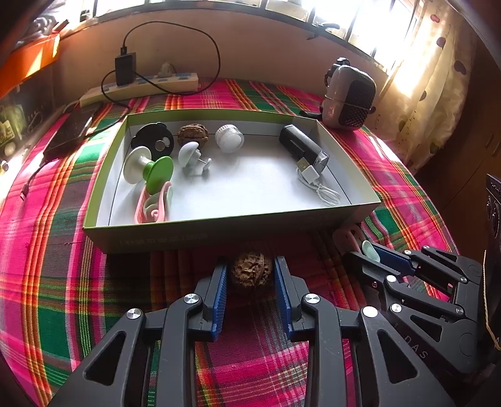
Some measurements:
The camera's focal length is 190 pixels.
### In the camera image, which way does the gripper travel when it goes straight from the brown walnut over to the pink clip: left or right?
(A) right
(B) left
(B)

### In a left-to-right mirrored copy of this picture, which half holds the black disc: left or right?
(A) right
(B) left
(A)

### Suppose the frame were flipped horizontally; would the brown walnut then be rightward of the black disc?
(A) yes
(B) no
(B)

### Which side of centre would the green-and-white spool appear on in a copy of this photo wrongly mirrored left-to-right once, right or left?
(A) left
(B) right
(B)

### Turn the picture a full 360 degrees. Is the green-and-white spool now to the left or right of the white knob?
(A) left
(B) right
(A)

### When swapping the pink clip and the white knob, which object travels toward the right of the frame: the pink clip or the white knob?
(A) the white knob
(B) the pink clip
(B)

